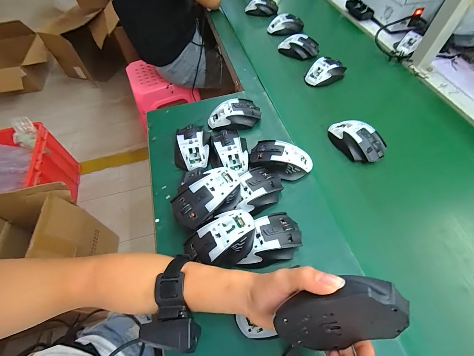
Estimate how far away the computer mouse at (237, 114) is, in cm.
52.1
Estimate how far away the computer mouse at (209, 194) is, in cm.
37.7
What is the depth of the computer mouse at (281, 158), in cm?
44.7
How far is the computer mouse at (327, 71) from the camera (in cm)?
60.4
